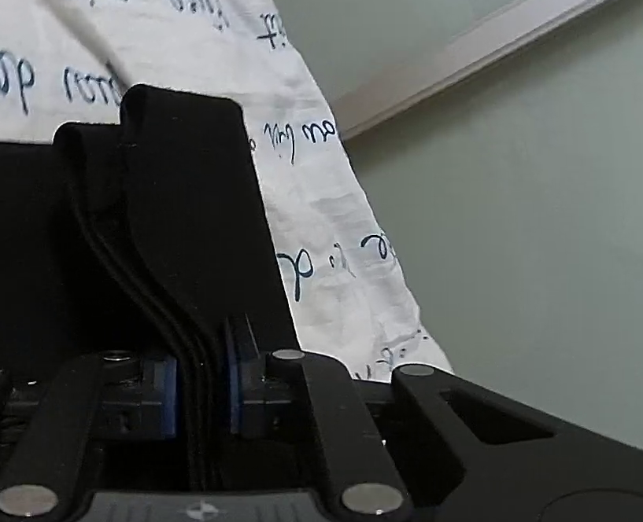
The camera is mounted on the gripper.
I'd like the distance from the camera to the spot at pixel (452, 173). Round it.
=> Roughly 0.56 metres.
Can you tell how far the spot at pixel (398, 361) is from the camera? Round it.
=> Close to 0.32 metres.
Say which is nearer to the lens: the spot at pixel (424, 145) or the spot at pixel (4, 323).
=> The spot at pixel (4, 323) is closer.
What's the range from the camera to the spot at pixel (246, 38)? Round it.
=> Looks like 0.27 metres.
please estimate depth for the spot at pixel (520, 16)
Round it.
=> About 0.47 metres from the camera.
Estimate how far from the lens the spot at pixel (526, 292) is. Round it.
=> 0.56 metres.
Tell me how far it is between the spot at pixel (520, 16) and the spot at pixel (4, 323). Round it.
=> I get 0.48 metres.
